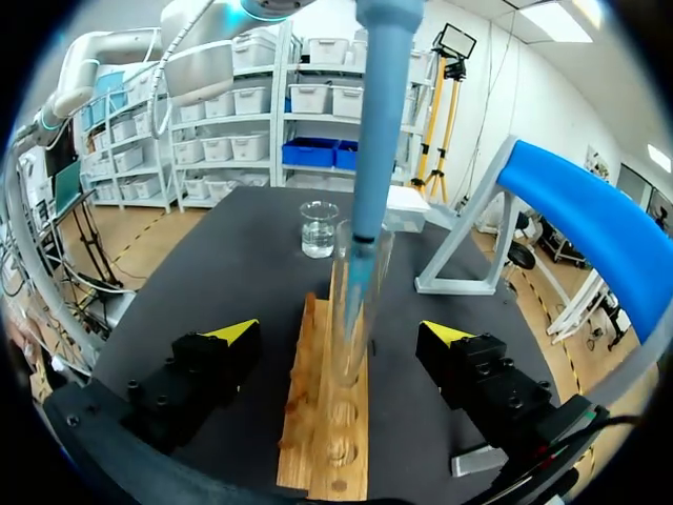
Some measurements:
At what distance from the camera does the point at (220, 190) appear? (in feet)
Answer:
About 6.0 feet.
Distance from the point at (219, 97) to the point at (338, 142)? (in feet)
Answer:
About 4.0 feet.
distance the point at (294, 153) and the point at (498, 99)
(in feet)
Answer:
About 7.6 feet.
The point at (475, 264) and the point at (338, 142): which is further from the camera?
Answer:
The point at (338, 142).
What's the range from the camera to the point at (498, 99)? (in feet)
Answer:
About 5.2 feet.
